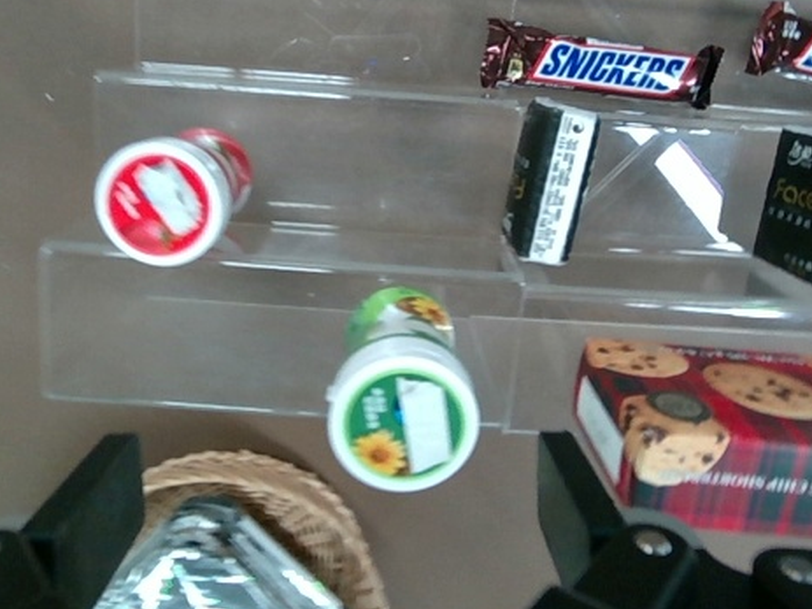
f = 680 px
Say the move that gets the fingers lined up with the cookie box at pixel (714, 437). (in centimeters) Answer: Right by 13.0 cm; down by 4.3 cm
